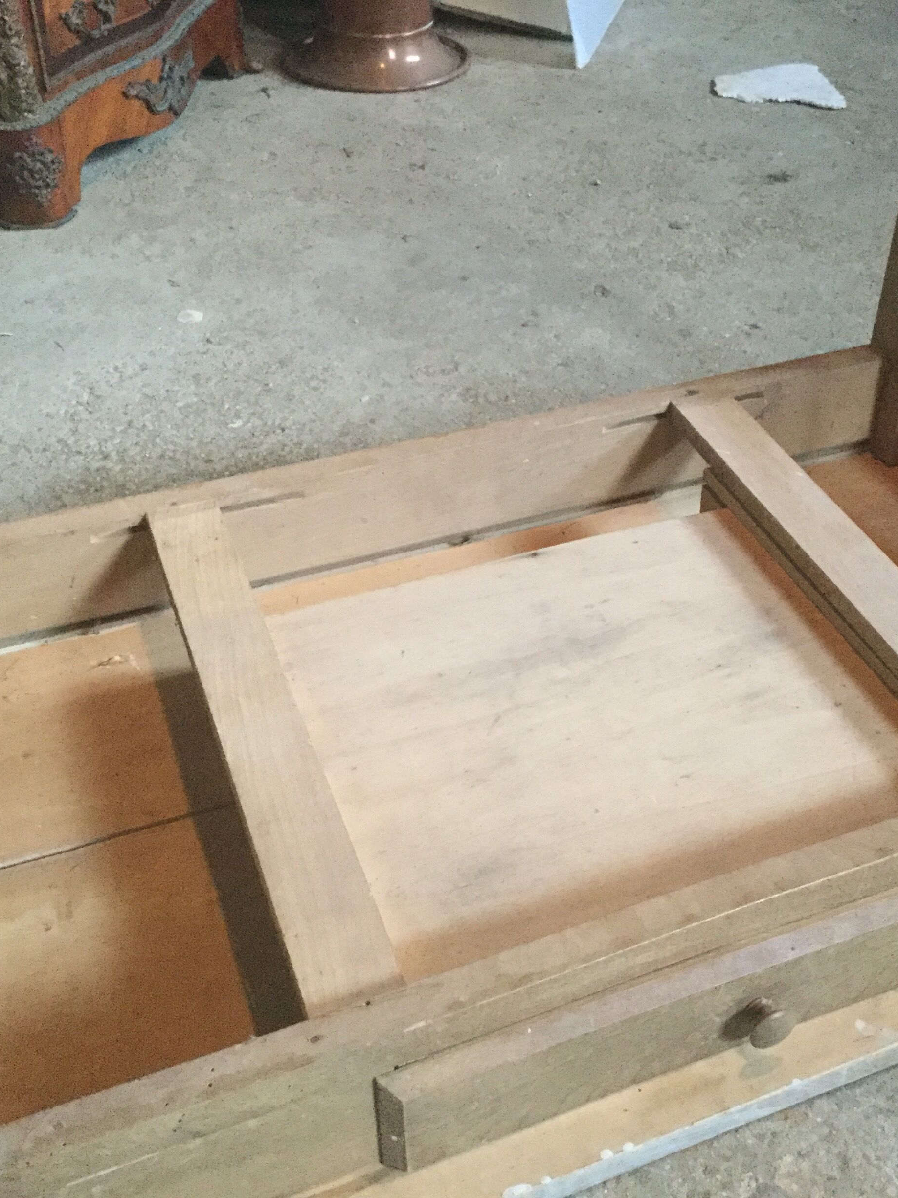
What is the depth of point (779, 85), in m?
2.81
